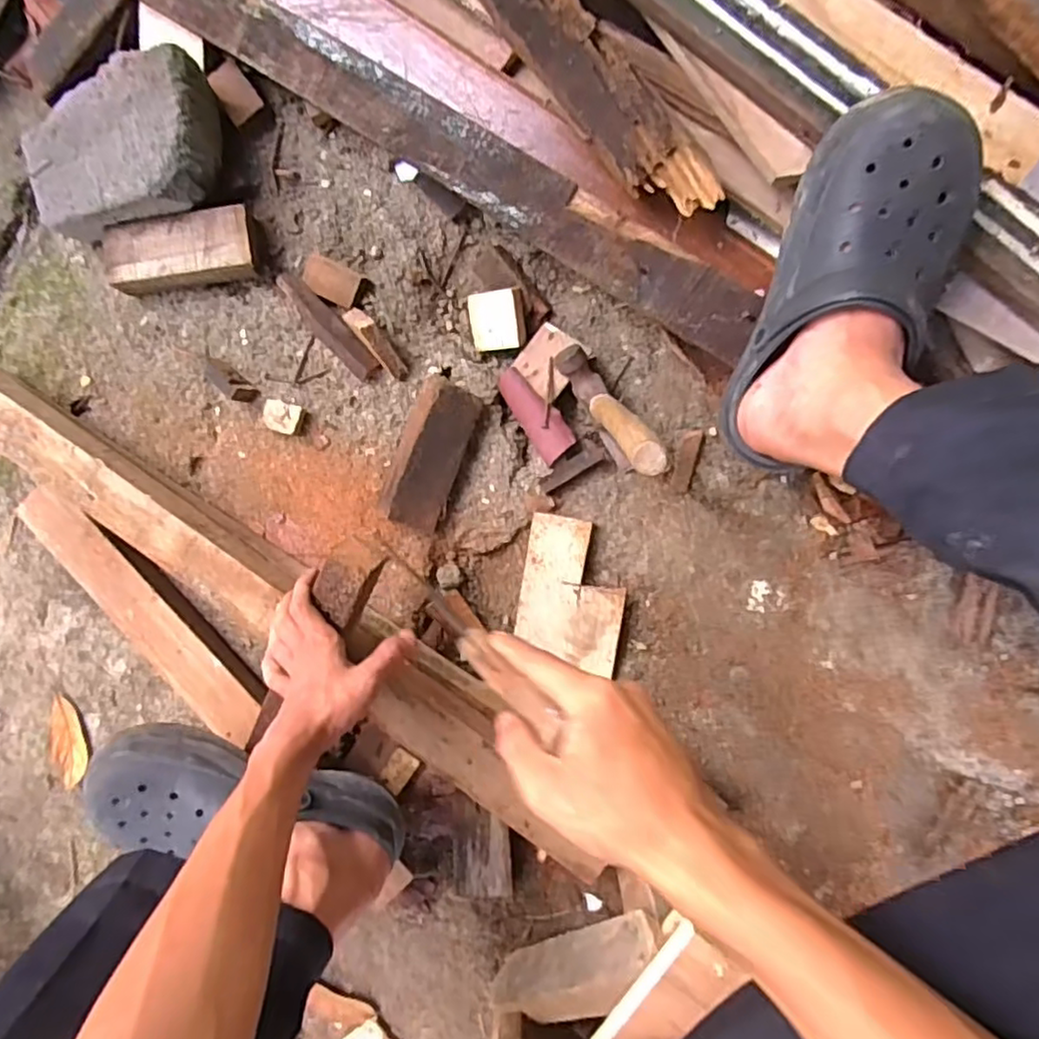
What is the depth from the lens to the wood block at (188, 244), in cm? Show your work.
Opposite edges: (102, 262), (254, 240)
Physical size across the view ≈ 16.3 cm
Size in pixels = sqrt((254 - 102)^2 + (262 - 240)^2) = 154 px
Focal length ≈ 670 px
Distance from the camera = focal length * physical size / size in pixels = 670 * 16.3 / 154 = 70.9 cm
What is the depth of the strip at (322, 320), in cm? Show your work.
Opposite edges: (282, 272), (371, 379)
Physical size across the view ≈ 14.4 cm
Size in pixels = sqrt((371 - 282)^2 + (379 - 272)^2) = 139 px
Distance from the camera = focal length * physical size / size in pixels = 670 * 14.4 / 139 = 69.4 cm
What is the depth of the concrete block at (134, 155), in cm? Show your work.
Opposite edges: (27, 172), (219, 108)
Physical size across the view ≈ 20.4 cm
Size in pixels = sqrt((219 - 27)^2 + (172 - 108)^2) = 202 px
Distance from the camera = focal length * physical size / size in pixels = 670 * 20.4 / 202 = 67.7 cm
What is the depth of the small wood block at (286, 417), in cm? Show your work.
Opposite edges: (262, 410), (303, 422)
Physical size across the view ≈ 4.5 cm
Size in pixels = sqrt((303 - 262)^2 + (422 - 410)^2) = 43 px
Distance from the camera = focal length * physical size / size in pixels = 670 * 4.5 / 43 = 70.1 cm
